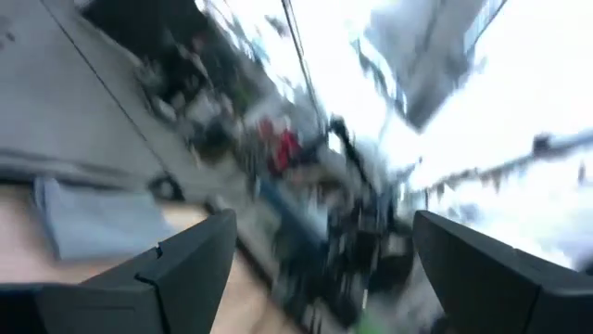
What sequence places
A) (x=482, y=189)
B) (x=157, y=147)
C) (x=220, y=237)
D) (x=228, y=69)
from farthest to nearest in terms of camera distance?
(x=228, y=69) → (x=157, y=147) → (x=482, y=189) → (x=220, y=237)

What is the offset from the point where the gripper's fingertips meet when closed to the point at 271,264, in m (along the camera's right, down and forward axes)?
(-0.076, 0.213, 0.623)

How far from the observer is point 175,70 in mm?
4005

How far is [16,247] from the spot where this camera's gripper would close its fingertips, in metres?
0.334

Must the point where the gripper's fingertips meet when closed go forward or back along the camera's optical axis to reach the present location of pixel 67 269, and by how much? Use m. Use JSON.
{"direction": "forward", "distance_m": 0.196}

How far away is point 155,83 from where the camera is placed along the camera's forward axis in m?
4.044

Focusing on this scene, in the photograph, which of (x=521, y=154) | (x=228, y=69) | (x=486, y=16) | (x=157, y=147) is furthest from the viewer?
(x=228, y=69)

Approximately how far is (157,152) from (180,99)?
1.399 m

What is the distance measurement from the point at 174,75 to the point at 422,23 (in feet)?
10.208

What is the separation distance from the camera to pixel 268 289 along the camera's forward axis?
2.037 ft

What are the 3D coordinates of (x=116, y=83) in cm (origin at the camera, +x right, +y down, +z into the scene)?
(-212.3, -100.7, 345.4)

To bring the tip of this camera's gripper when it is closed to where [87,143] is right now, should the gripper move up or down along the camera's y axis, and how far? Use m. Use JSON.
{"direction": "up", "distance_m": 0.208}

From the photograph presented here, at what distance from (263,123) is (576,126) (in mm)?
3213

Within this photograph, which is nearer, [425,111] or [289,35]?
[425,111]

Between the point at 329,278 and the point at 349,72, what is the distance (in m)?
2.754

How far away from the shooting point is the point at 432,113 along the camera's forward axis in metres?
2.738

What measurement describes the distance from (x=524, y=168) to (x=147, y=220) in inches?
114.19

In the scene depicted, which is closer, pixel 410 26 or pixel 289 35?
pixel 410 26

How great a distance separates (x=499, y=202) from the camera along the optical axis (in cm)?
258.8

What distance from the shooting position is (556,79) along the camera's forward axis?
2.125 meters

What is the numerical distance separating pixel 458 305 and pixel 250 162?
415.8 centimetres

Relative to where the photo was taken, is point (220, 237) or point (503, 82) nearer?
point (220, 237)

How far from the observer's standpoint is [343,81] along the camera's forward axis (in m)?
3.202

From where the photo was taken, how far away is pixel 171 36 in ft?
12.723

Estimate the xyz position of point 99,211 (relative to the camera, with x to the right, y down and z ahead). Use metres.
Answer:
(-0.271, 0.056, 0.403)

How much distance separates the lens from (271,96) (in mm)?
4052

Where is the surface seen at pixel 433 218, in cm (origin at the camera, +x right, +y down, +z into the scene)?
(4.3, 1.6, 9.6)
